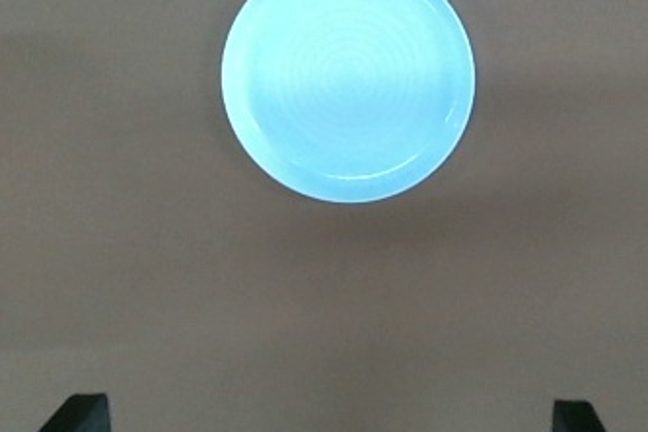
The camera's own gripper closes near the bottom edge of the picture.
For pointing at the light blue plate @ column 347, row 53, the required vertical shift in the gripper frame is up.
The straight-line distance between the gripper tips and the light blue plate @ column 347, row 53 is 41 cm.
